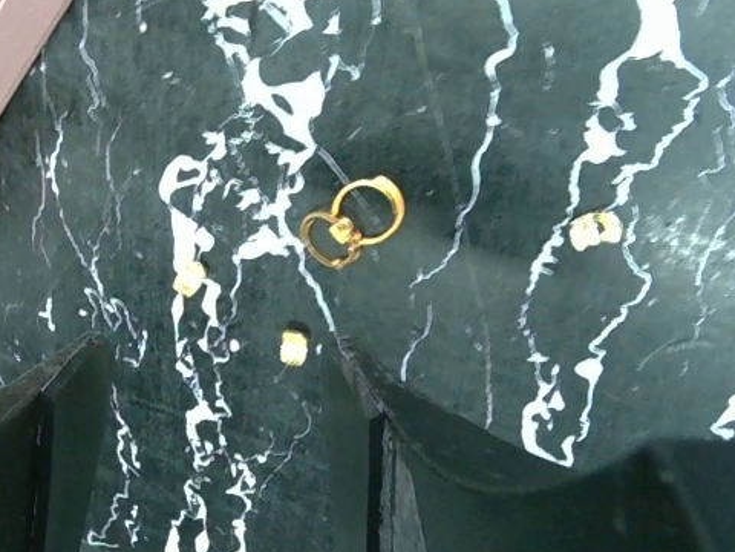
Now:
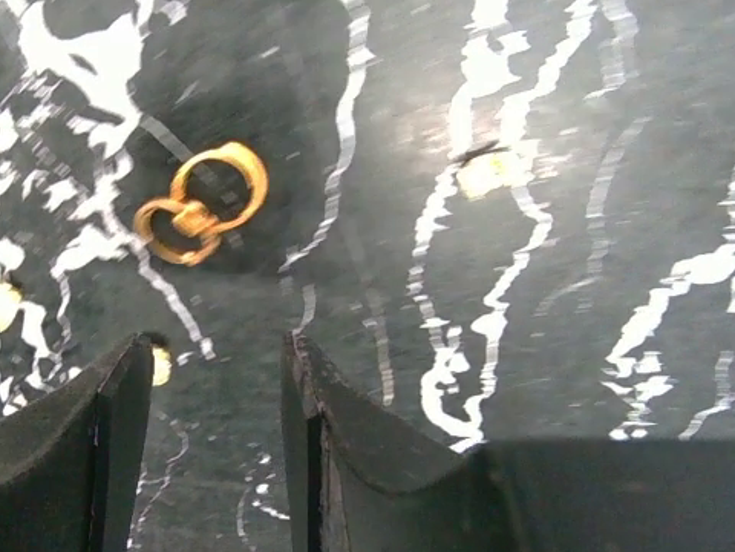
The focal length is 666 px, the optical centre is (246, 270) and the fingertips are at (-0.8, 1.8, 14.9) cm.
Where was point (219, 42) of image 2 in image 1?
[383, 98]
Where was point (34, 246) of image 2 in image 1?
[223, 235]
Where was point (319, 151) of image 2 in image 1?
[451, 192]
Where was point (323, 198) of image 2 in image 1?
[453, 231]
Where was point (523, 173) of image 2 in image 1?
[627, 234]
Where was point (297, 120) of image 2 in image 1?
[437, 165]
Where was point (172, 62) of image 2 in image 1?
[346, 109]
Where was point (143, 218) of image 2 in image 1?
[305, 226]
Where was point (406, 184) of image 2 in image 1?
[523, 230]
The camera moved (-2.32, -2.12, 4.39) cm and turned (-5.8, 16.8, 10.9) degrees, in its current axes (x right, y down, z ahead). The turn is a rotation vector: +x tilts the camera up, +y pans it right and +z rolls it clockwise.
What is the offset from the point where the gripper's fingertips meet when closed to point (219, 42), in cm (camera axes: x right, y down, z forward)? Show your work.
Same point in image 1: (383, 98)
Lens distortion: small
Without the rotation = (383, 98) rotated by (5.8, -16.8, -10.9) degrees = (146, 21)
Shift in x = 146 - 219 = -73 px
Pixels from centre = 146 - 246 = -100 px
Depth = (focal length * move right - pixels from centre * move ahead) / shift = (666 * (-2.32) - (-100) * 4.39) / (-73) = (-1545.12 - (-439)) / (-73) = -1106.12 / (-73) = 15.2 cm
Right of the camera = (x - centre x) * depth / focal length = (219 - 246) * 15.2 / 666 = -0.6 cm
Down from the camera = (y - centre y) * depth / focal length = (42 - 270) * 15.2 / 666 = -5.2 cm
From the fingertips = (right, down, depth) - fingertips = (-0.6, -5.2, 15.2) - (-0.8, 1.8, 14.9) = (0.2, -7.0, 0.3) cm
Would closing now pinch that exact spot? no
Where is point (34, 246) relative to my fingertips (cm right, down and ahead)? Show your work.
Same point in image 1: (223, 235)
Lens distortion: small
Without the rotation = (223, 235) rotated by (5.8, -16.8, -10.9) degrees = (6, 188)
Shift in y = 188 - 246 = -58 px
Pixels from centre = 188 - 270 = -82 px
Depth = (focal length * move down - pixels from centre * move ahead) / shift = (666 * (-2.12) - (-82) * 4.39) / (-58) = (-1411.92 - (-359.98)) / (-58) = -1051.94 / (-58) = 18.1 cm
Right of the camera = (x - centre x) * depth / focal length = (34 - 246) * 18.1 / 666 = -5.8 cm
Down from the camera = (y - centre y) * depth / focal length = (246 - 270) * 18.1 / 666 = -0.7 cm
From the fingertips = (right, down, depth) - fingertips = (-5.8, -0.7, 18.1) - (-0.8, 1.8, 14.9) = (-5.0, -2.5, 3.2) cm
Would closing now pinch that exact spot? no
